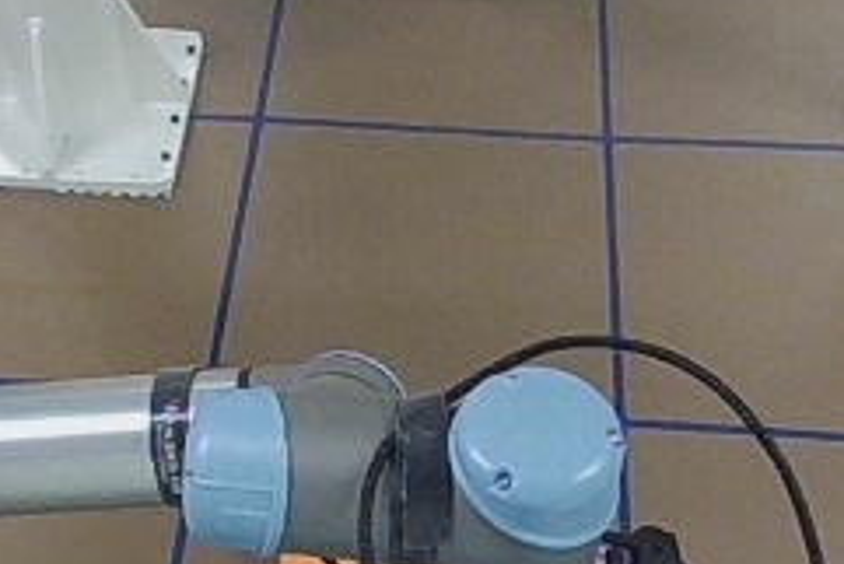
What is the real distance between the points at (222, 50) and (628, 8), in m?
0.502
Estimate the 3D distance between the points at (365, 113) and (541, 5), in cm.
29.4
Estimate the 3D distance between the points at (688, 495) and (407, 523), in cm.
67.9
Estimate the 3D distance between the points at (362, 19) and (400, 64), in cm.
9.7
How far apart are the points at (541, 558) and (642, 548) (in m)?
0.142
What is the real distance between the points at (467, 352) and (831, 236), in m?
0.424
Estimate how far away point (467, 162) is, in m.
1.443
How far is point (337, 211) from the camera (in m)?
1.396
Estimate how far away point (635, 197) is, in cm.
140.6
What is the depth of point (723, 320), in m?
1.308
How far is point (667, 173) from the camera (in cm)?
142.8
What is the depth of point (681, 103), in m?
1.500
